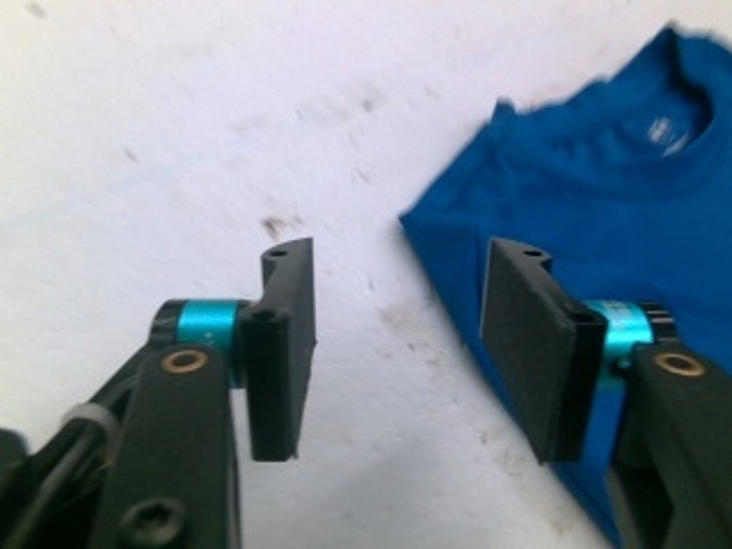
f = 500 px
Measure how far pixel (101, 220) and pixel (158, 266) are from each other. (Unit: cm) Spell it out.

three centimetres

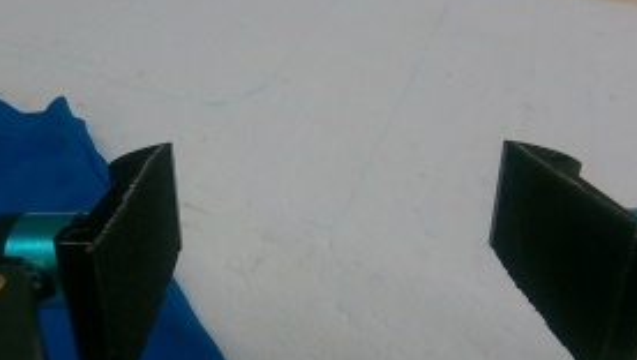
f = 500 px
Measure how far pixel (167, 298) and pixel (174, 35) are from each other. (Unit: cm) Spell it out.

twenty centimetres

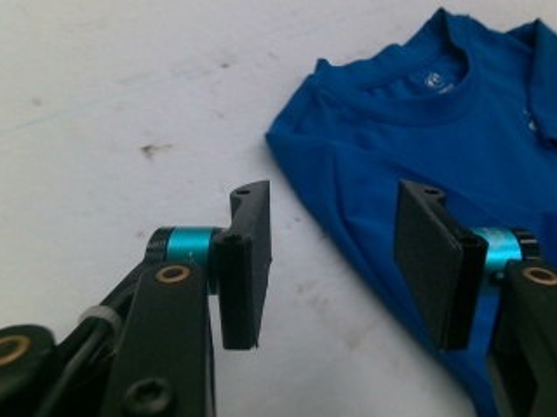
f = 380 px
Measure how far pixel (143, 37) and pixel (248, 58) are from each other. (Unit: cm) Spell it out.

six centimetres

